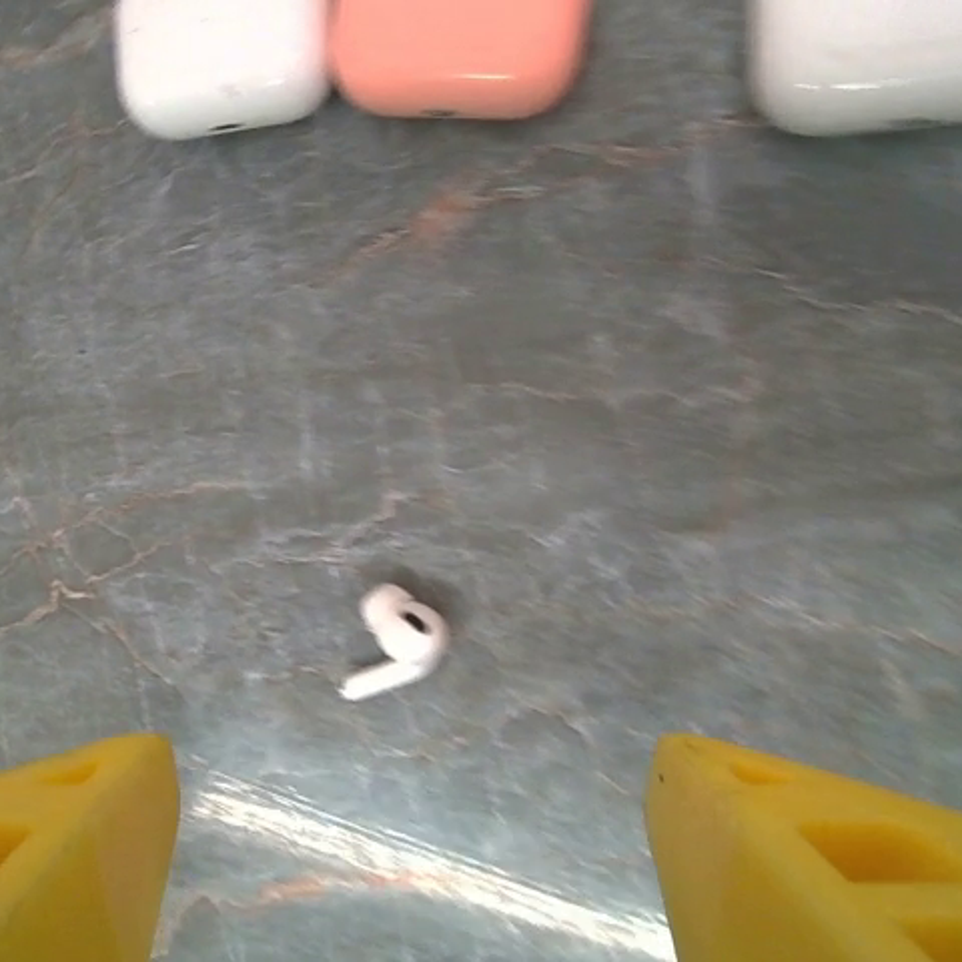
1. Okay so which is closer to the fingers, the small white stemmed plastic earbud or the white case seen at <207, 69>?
the small white stemmed plastic earbud
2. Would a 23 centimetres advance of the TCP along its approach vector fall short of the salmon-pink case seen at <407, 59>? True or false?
false
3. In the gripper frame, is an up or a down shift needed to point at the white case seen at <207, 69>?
up
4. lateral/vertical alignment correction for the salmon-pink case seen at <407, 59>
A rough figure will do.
0 centimetres left, 8 centimetres up
